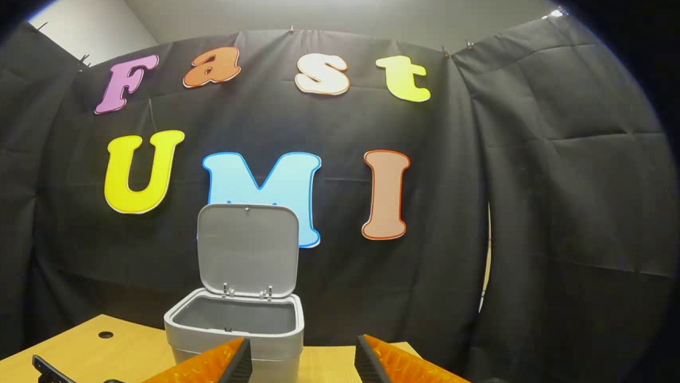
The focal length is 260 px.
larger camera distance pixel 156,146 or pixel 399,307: Pixel 399,307
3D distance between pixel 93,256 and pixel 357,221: 36.8 inches
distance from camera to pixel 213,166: 26.0 inches
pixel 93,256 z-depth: 21.4 inches
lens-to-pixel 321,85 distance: 30.9 inches
